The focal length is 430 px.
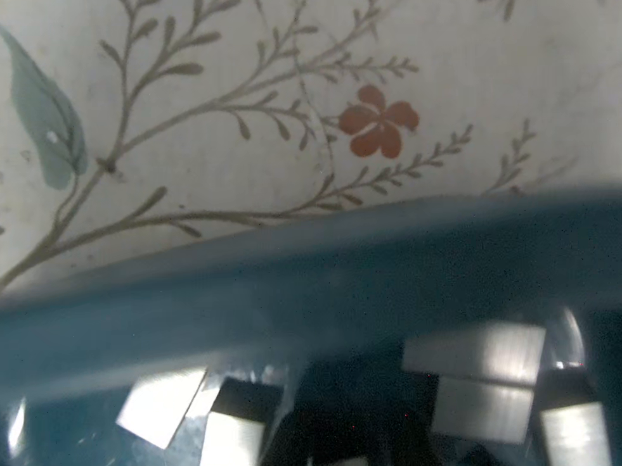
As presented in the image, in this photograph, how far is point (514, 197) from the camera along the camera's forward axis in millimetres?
84

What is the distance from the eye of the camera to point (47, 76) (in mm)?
91

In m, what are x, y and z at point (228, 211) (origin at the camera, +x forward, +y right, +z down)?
(0.093, -0.017, -0.005)

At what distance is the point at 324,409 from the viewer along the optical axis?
0.096m

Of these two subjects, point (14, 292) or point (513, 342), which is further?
point (14, 292)

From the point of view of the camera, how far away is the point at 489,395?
0.283 feet

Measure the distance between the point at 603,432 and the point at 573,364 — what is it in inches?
0.57

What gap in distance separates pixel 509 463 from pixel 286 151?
79mm

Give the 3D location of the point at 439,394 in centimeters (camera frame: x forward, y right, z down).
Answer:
(8.8, 2.7, 3.1)

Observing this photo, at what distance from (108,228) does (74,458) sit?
49mm

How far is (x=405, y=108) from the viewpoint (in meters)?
0.083

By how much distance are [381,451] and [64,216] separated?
8.4 centimetres

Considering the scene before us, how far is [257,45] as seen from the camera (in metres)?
0.084

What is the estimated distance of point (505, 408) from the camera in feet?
0.284

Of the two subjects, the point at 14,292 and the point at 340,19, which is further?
the point at 14,292

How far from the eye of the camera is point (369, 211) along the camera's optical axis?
88mm

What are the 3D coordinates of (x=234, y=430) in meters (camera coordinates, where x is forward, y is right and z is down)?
(0.096, -0.015, 0.039)

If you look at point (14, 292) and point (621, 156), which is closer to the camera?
point (621, 156)

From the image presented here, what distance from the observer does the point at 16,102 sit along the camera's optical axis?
93 millimetres

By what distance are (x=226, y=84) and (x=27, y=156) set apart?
0.045m

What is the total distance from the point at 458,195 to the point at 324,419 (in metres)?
0.054
